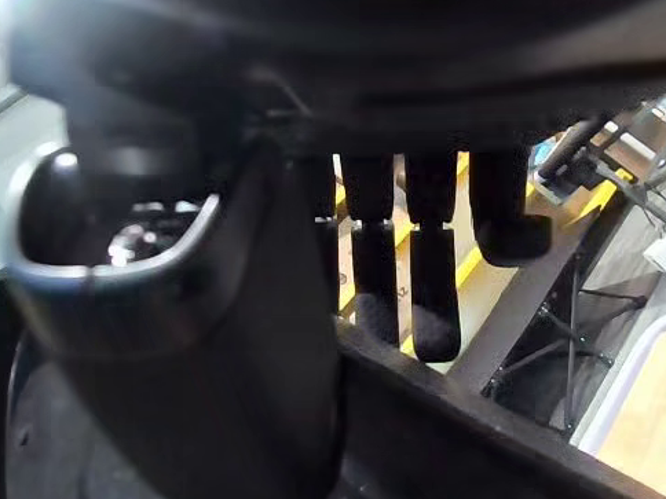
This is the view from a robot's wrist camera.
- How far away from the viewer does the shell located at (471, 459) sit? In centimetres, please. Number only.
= 6.9
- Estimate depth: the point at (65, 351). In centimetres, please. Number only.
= 5.4
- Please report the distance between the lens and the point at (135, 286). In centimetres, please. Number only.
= 4.9
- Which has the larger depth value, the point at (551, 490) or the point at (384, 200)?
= point at (384, 200)
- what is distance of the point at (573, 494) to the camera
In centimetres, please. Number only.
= 6.3
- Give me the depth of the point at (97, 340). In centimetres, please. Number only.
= 5.2
